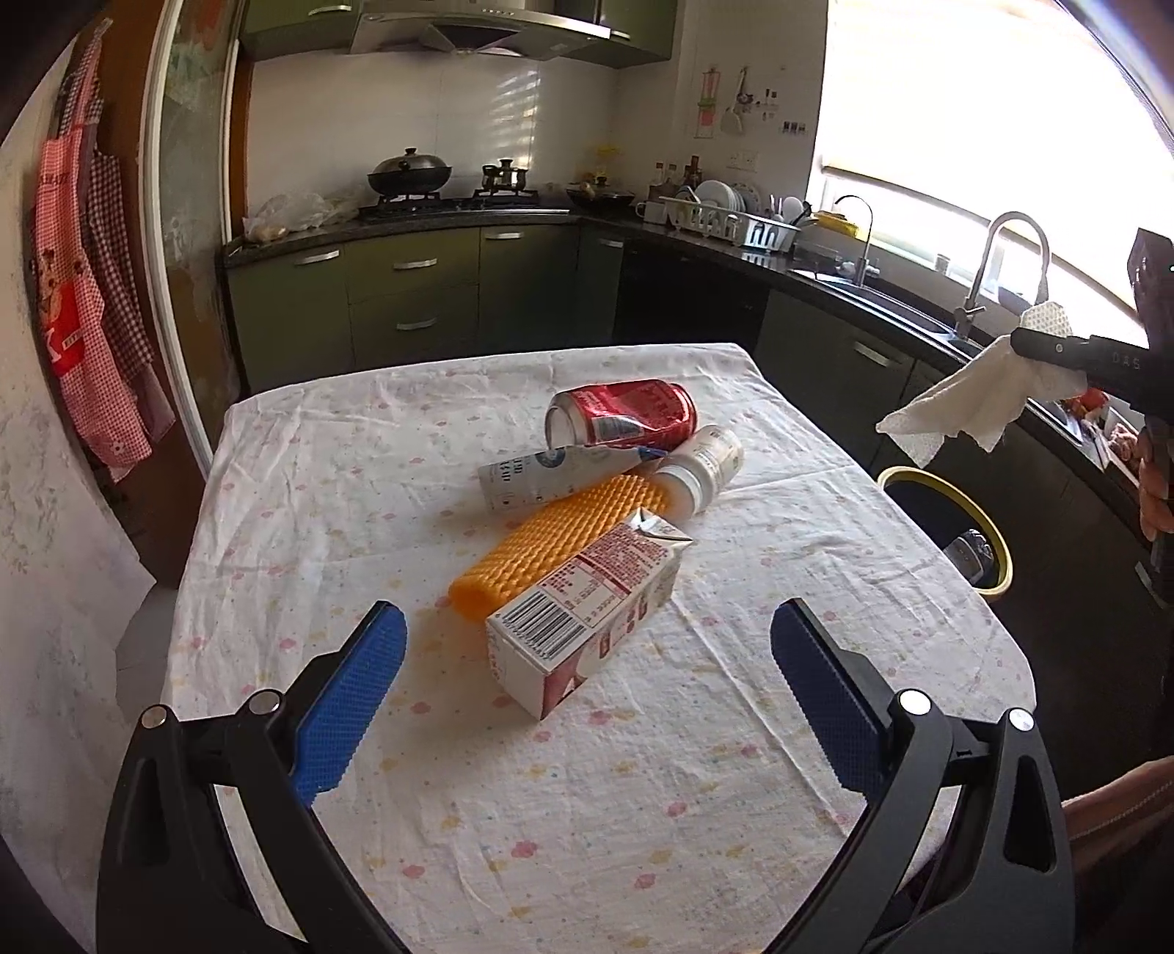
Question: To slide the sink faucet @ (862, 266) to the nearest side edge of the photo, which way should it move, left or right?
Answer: right

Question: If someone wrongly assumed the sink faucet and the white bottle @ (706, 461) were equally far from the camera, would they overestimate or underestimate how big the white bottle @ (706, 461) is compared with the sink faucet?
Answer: overestimate

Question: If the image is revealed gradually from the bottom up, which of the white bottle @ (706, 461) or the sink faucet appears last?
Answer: the sink faucet

